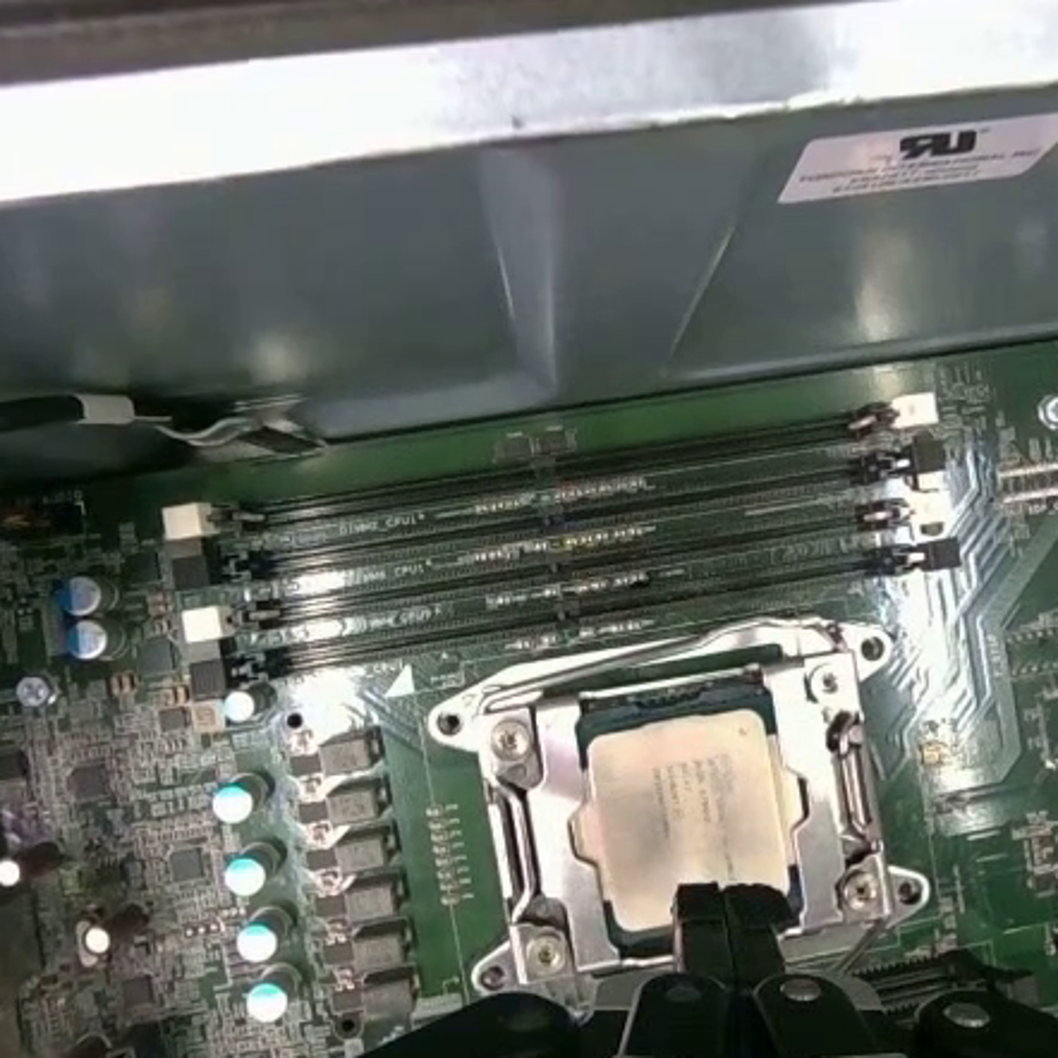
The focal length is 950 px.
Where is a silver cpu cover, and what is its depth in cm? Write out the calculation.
Pixel: (657, 767)
Edge pixels: (491, 829), (870, 775)
Apparent size = √((870 - 491)² + (829 - 775)²) = 383 px
True size ≈ 8.3 cm
Depth = focal length × true size / apparent size = 950 × 8.3 / 383 = 20.6 cm
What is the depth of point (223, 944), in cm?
19.9
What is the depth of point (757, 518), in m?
0.210
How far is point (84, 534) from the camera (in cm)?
19.7
